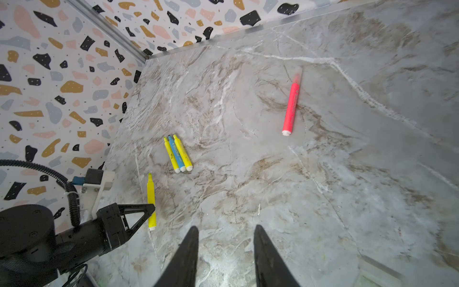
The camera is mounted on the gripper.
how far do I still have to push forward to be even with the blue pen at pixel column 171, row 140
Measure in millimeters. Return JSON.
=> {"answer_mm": 336}
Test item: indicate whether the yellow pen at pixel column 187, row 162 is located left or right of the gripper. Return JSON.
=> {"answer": "left"}
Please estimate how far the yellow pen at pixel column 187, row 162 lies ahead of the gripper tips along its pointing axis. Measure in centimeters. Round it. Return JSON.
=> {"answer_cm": 26}
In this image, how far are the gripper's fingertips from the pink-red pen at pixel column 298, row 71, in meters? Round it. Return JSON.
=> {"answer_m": 0.33}
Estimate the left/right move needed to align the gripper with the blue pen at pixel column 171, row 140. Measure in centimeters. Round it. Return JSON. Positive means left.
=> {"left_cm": 15}
